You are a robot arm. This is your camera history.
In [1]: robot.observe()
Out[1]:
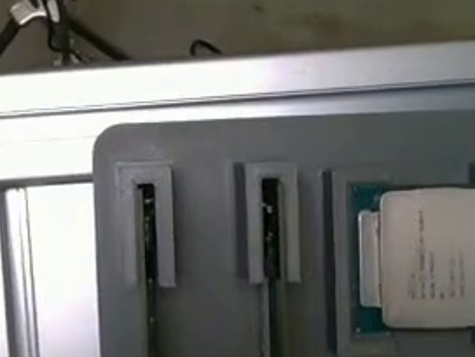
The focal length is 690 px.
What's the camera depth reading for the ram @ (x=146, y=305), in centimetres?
20.2

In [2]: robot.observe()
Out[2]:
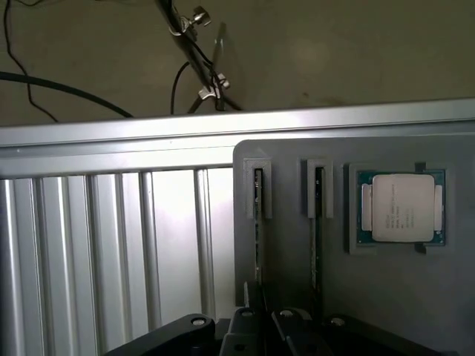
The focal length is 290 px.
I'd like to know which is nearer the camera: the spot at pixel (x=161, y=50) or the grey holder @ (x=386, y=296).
grey holder @ (x=386, y=296)

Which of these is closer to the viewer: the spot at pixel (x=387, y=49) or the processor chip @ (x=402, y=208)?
processor chip @ (x=402, y=208)

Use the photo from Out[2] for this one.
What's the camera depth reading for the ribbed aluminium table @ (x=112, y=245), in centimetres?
21.0

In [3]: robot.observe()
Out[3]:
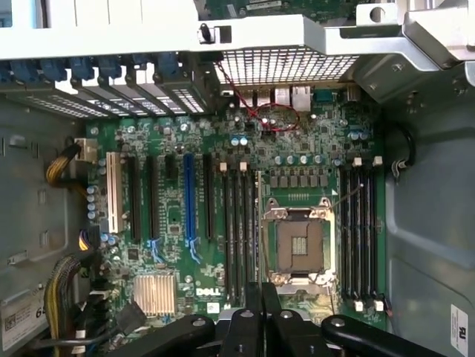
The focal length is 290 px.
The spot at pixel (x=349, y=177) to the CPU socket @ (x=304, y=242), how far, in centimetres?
8.2

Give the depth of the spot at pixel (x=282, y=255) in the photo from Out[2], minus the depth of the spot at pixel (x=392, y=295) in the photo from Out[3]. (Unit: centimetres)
-9.9

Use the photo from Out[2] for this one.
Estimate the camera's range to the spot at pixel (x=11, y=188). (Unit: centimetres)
21.1

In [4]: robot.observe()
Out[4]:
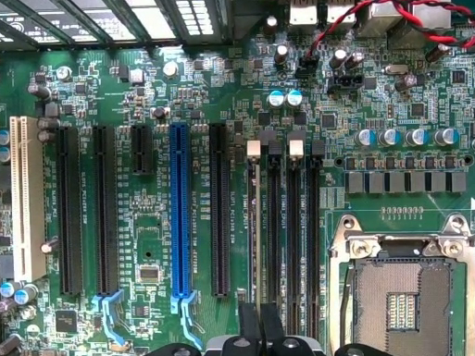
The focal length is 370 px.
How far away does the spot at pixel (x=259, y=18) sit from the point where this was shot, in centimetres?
18.8

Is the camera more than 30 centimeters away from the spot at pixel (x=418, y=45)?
No.

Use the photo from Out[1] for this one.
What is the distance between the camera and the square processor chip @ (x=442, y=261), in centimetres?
21.8

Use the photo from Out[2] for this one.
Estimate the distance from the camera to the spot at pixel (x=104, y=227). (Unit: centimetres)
21.0

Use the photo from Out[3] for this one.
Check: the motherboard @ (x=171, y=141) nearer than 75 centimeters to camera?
Yes.

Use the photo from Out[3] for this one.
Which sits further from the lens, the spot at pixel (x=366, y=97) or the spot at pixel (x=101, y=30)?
spot at pixel (x=366, y=97)

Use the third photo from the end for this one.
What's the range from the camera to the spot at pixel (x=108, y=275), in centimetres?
21.0

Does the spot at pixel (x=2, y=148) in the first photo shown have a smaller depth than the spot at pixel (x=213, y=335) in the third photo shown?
No.

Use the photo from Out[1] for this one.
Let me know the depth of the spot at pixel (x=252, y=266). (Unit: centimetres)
20.3

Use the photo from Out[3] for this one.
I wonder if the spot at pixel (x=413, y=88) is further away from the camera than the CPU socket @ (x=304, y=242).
No.

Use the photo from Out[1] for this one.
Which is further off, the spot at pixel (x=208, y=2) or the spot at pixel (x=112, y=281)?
spot at pixel (x=208, y=2)

